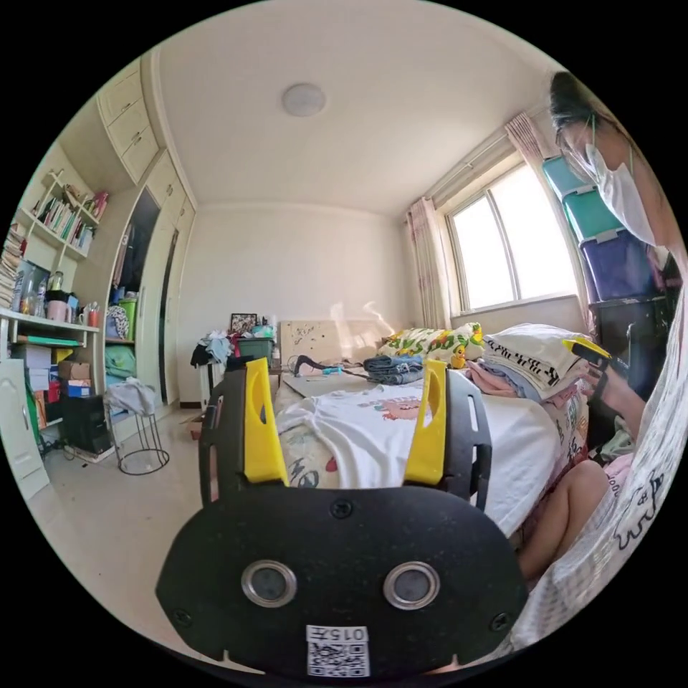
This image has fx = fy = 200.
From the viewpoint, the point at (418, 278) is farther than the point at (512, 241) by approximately three feet.
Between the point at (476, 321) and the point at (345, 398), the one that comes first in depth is the point at (345, 398).
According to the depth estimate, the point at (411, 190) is eight feet from the camera.
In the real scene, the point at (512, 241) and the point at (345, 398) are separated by eight feet, point to point.
